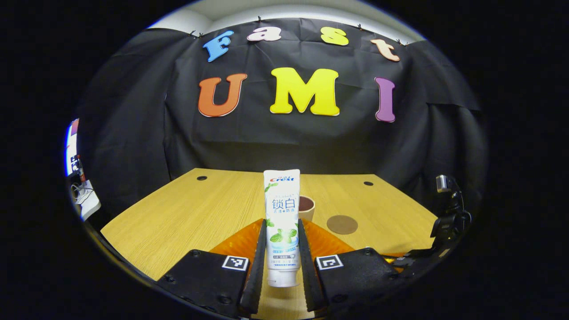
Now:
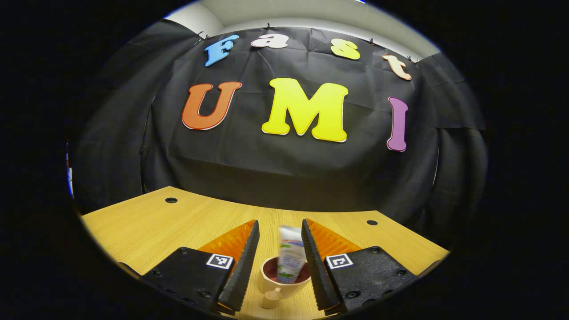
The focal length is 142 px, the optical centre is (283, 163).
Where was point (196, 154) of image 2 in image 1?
[217, 136]
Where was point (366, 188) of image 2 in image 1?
[362, 154]
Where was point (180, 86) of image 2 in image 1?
[189, 82]
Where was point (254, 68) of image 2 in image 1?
[255, 60]
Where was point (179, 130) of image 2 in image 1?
[198, 119]
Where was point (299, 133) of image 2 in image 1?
[301, 111]
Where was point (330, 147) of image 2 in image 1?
[326, 120]
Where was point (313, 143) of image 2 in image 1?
[312, 118]
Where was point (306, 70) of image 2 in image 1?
[301, 59]
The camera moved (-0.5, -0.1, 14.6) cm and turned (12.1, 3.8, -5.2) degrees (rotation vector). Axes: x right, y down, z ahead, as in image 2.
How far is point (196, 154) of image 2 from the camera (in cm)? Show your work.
Same point in image 1: (217, 136)
Lens distortion: too large to triangulate
Depth ≈ 55.9 cm
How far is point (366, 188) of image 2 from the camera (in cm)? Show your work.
Same point in image 1: (362, 154)
Lens distortion: too large to triangulate
Depth ≈ 57.9 cm
